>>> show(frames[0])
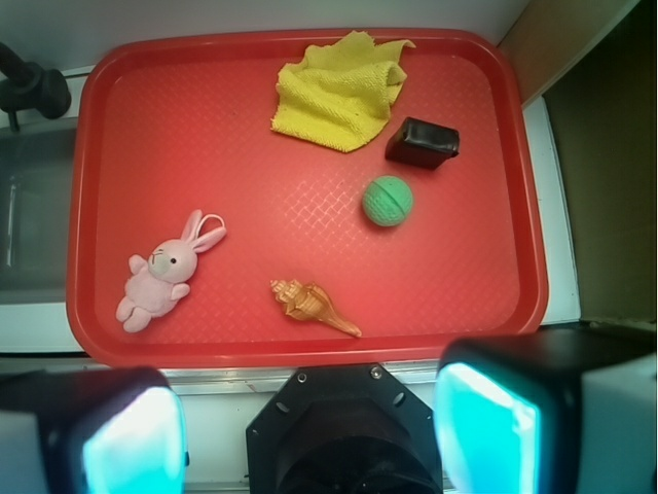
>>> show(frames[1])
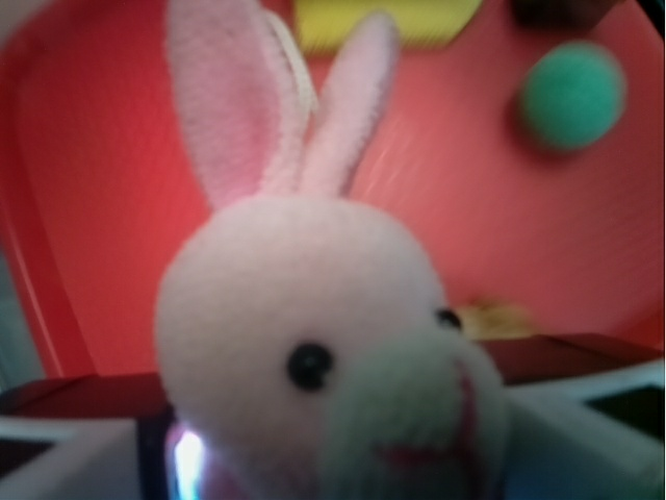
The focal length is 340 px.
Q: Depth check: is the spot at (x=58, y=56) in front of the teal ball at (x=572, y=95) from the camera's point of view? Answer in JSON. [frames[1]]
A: {"value": false}
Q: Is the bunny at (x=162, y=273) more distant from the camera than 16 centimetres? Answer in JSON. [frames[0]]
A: {"value": true}
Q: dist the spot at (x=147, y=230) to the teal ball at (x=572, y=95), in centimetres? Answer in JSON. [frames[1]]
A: {"value_cm": 19.7}
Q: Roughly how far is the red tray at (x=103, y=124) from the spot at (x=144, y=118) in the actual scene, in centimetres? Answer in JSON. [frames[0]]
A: {"value_cm": 3.9}
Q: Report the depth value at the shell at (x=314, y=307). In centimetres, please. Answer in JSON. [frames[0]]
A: {"value_cm": 26.7}
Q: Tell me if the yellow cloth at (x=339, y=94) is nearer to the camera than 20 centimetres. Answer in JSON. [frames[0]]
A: {"value": false}
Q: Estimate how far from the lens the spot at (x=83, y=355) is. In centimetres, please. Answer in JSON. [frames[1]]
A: {"value_cm": 17.3}
